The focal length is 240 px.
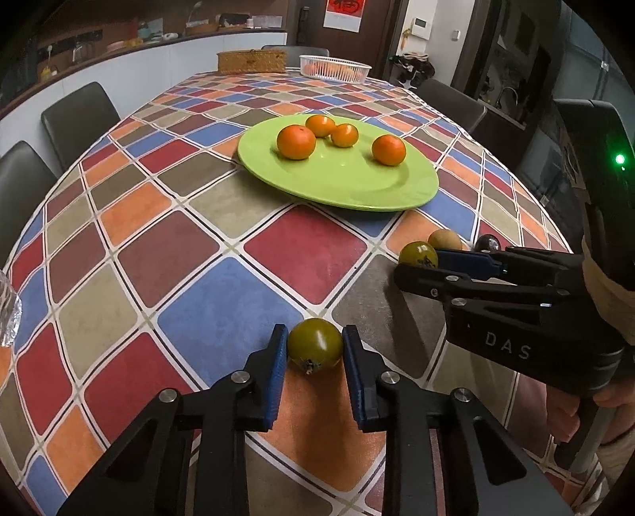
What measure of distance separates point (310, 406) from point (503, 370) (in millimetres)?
141

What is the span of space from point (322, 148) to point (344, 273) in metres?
0.17

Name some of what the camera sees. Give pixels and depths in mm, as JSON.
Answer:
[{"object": "tan round fruit", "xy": [445, 239], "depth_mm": 166}, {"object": "green plate", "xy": [357, 186], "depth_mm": 218}, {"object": "green tomato", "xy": [315, 344], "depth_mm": 103}, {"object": "dark purple fruit", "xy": [487, 242], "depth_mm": 180}]

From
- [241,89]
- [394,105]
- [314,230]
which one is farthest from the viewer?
[394,105]

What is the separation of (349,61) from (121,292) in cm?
104.6

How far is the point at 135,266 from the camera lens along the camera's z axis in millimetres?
142

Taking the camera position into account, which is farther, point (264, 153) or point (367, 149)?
point (367, 149)

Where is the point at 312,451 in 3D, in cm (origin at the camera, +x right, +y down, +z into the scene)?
(-0.1, 8.8, 9.5)

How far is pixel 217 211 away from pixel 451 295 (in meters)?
0.17

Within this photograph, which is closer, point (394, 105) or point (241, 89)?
point (241, 89)

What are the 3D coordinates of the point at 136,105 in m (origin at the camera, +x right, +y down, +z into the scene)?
(-0.864, -0.795, 0.739)

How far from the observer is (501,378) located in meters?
0.12

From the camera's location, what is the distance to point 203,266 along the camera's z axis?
0.15m

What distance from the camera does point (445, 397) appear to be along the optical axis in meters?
0.07

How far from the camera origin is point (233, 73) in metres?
0.63

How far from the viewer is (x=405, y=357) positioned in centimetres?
13.1

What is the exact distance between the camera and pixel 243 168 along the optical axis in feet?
0.73

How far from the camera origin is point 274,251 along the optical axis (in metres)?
0.17
